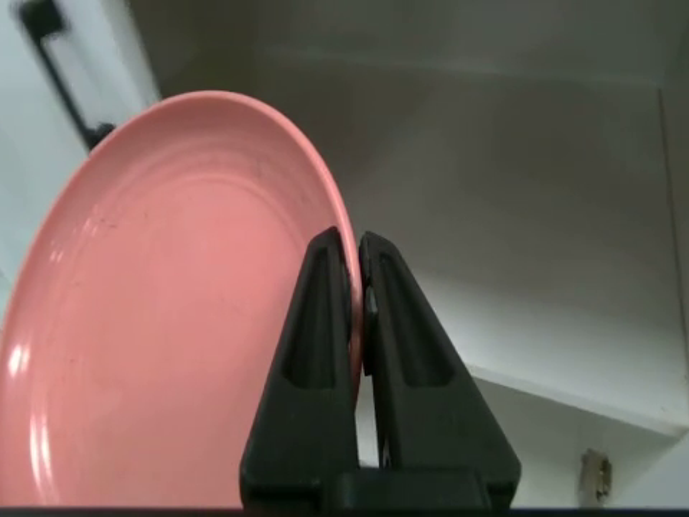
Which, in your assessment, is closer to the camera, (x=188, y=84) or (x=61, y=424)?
(x=61, y=424)

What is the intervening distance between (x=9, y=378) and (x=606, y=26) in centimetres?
71.1

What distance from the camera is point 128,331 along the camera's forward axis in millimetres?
169

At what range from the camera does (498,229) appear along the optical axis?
0.459m

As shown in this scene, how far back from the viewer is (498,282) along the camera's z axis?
41.7 centimetres

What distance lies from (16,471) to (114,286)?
78 mm

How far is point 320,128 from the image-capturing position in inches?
23.70

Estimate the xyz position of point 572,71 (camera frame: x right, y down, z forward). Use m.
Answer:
(0.309, -0.256, 0.651)

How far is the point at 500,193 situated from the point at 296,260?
399 mm

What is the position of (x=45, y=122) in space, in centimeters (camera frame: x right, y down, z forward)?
(-21.3, -9.6, 31.6)

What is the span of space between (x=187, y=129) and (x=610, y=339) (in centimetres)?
35.2

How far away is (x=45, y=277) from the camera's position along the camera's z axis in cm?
18.3

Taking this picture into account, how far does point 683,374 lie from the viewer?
348mm

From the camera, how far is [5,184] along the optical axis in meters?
0.404

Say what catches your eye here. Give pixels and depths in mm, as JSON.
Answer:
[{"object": "plate", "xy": [180, 300], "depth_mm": 161}]

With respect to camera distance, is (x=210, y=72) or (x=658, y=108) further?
(x=210, y=72)

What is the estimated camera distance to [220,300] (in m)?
0.153

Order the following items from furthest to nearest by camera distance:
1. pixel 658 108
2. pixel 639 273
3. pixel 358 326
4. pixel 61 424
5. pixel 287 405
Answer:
pixel 658 108, pixel 639 273, pixel 61 424, pixel 358 326, pixel 287 405
